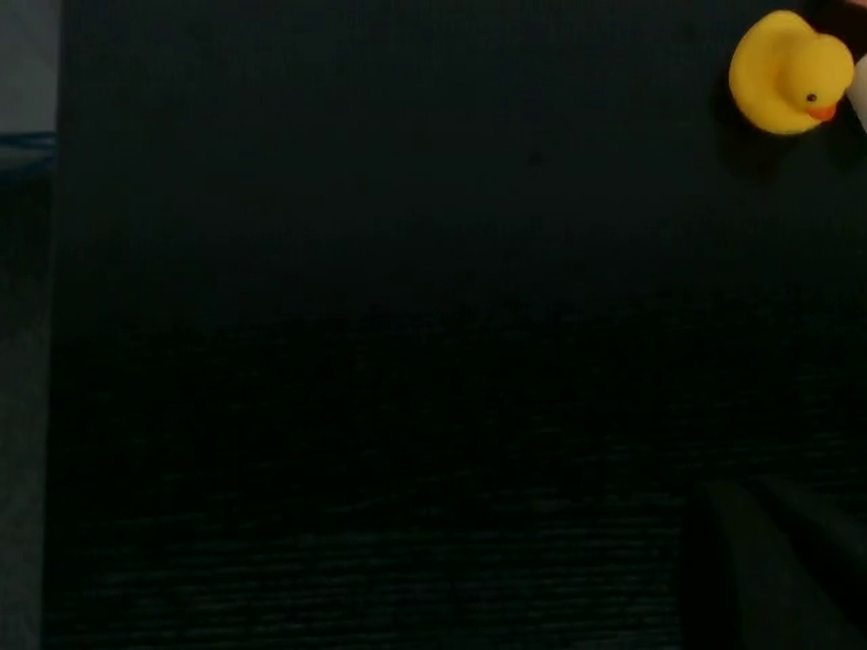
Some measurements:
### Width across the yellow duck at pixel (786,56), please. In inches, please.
approx. 2.2 in

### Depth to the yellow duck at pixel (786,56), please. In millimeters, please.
approx. 375 mm

